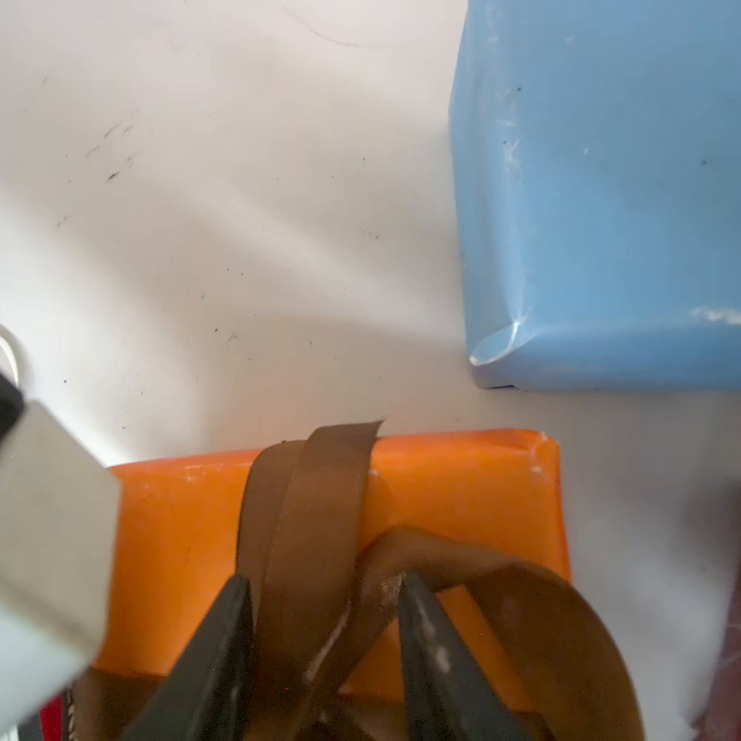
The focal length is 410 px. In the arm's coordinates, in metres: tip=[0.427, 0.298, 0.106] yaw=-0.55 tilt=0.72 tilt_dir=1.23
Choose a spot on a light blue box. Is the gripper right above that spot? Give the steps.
Light blue box: pixel (679, 192)
Spot straight below the gripper: (321, 599)
Gap right in the image ≈ 0.097 m
Gap up in the image ≈ 0.097 m
Image right, in the arm's axes = (cos(yaw), sin(yaw)) = (cos(-0.55), sin(-0.55)) = (0.853, -0.523)
Image up, in the arm's axes = (-sin(yaw), cos(yaw)) = (0.523, 0.853)
Move = gap right × image right + gap up × image up = 0.097 × (0.853, -0.523) + 0.097 × (0.523, 0.853) = (0.133, 0.032) m
Goal = tip + move = (0.427, 0.298) + (0.133, 0.032) = (0.560, 0.330) m
Distance to move = √(0.133² + 0.032²) = 0.137 m
Lined up (within 0.02 m)? 0.137 ≥ 0.02, so no
